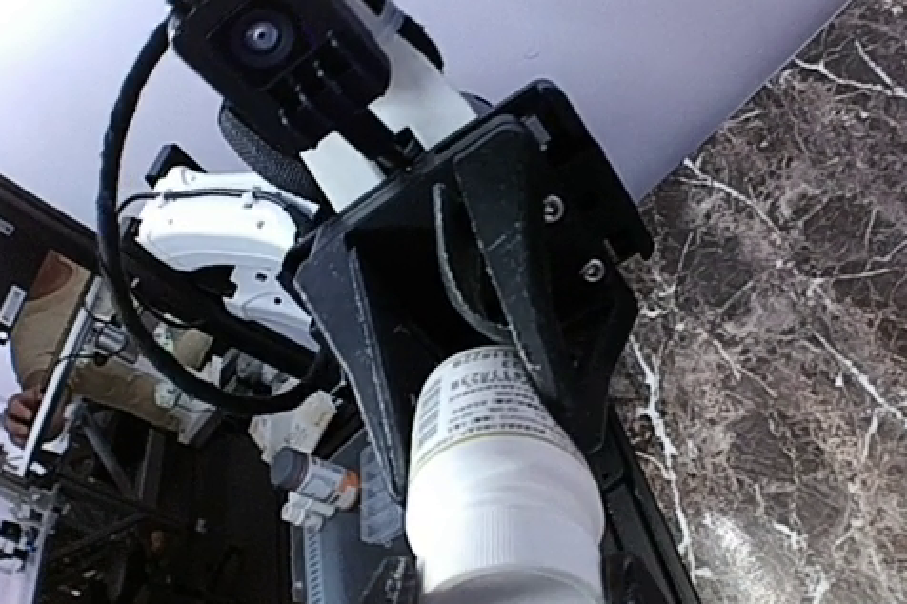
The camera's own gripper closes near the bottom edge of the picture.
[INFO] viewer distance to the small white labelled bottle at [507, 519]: 89 mm
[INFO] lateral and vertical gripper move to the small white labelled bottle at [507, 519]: left 0 mm, up 15 mm
